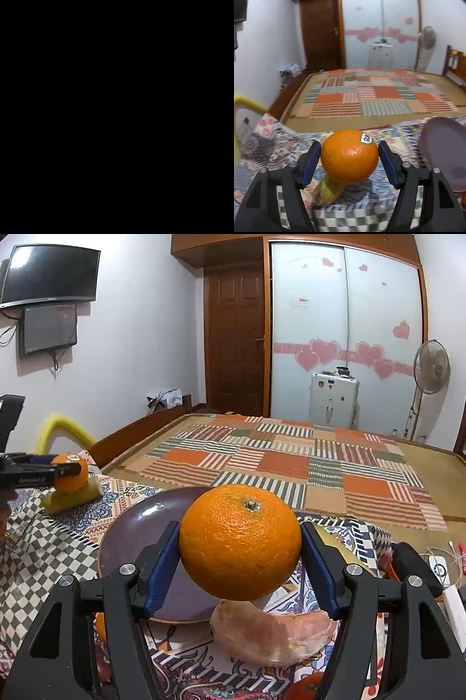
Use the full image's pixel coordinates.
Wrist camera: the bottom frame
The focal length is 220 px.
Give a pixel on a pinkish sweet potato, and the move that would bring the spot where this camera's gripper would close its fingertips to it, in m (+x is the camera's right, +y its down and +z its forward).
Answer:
[274, 637], offset (0.024, 0.083, -0.006)

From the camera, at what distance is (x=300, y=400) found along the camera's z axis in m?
1.968

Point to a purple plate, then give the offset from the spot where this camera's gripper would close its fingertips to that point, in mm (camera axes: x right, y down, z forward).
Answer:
(131, 539), offset (-124, 44, 103)

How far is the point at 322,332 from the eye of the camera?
1598 mm

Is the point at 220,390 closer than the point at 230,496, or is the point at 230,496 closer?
the point at 230,496

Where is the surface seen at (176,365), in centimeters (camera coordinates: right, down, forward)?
(-63.9, -114.0, 225.9)

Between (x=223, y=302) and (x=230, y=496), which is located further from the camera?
(x=223, y=302)

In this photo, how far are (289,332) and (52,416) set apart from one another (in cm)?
198.4

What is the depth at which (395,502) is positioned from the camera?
570 mm

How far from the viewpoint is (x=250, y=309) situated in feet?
7.096

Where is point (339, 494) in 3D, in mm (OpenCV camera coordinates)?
(326, 86, 624)

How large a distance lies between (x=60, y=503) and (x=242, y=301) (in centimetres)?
280.2

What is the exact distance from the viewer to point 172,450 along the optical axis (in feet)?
3.049

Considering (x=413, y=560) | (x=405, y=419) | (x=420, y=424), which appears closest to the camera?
(x=413, y=560)

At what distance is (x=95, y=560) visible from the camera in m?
0.210

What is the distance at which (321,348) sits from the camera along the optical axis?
5.495 feet

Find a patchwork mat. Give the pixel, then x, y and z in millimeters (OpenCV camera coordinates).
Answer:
(281, 456), at (191, -41, 860)

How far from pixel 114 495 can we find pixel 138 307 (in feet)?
6.302

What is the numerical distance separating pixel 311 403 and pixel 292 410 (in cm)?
41.1

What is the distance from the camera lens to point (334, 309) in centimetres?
144.8
